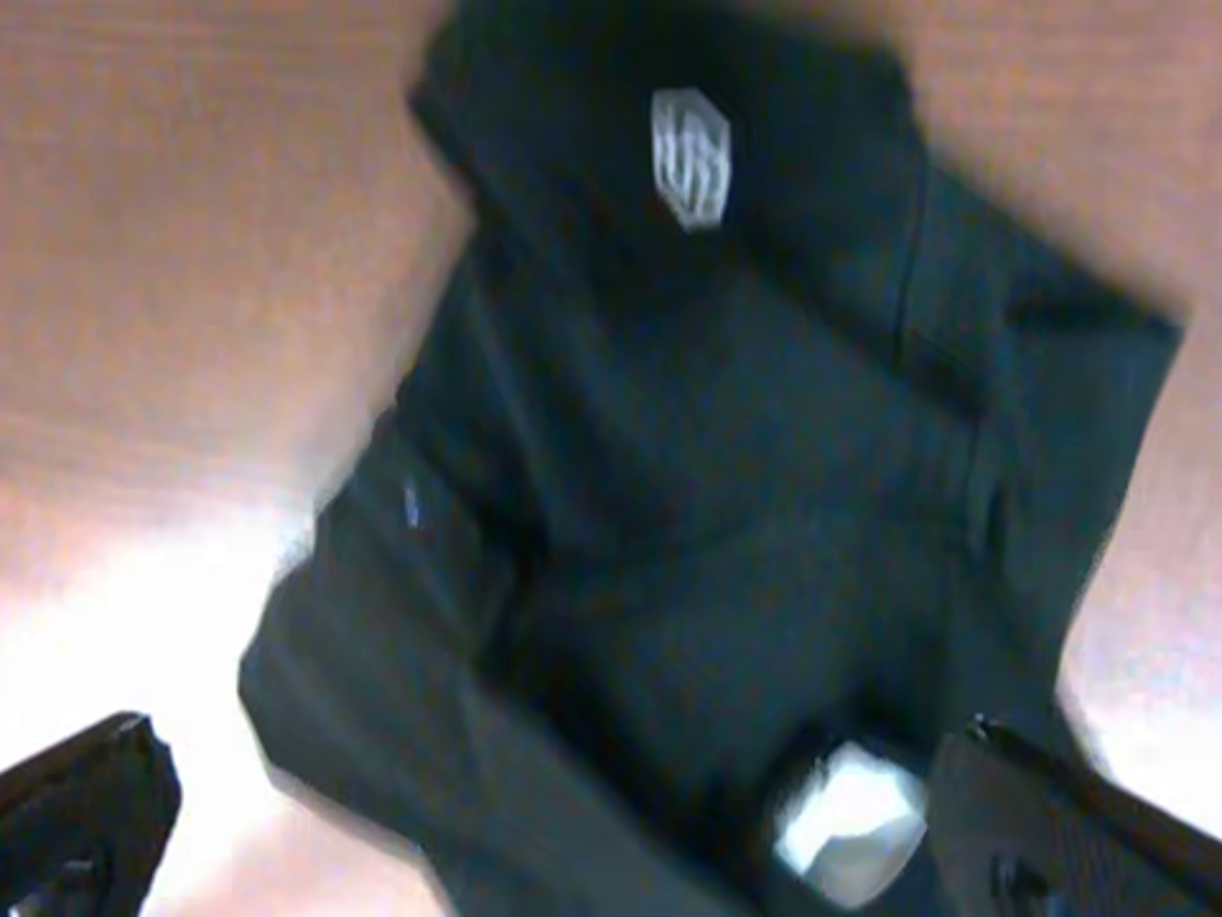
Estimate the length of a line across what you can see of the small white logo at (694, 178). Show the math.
True size ~ 3.6 cm
Endpoints: (689, 91), (697, 231)
Size in the image = sqrt((697 - 689)**2 + (231 - 91)**2) = 140 px
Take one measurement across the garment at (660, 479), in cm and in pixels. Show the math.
True size ~ 17.8 cm
Endpoints: (394, 408), (1080, 591)
Size in the image = sqrt((1080 - 394)**2 + (591 - 408)**2) = 710 px
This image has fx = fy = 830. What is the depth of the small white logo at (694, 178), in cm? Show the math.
Depth = focal length * true size / size in the image = 830 * 3.6 / 140 = 21.3 cm
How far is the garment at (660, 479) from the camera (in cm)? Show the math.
Depth = focal length * true size / size in the image = 830 * 17.8 / 710 = 20.8 cm
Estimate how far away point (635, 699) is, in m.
0.21
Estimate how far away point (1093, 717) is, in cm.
20.9
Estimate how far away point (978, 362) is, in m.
0.19
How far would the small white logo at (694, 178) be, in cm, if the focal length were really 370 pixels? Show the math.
Depth = focal length * true size / size in the image = 370 * 3.6 / 140 = 9.5 cm
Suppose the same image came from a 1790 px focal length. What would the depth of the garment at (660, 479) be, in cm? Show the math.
Depth = focal length * true size / size in the image = 1790 * 17.8 / 710 = 44.9 cm
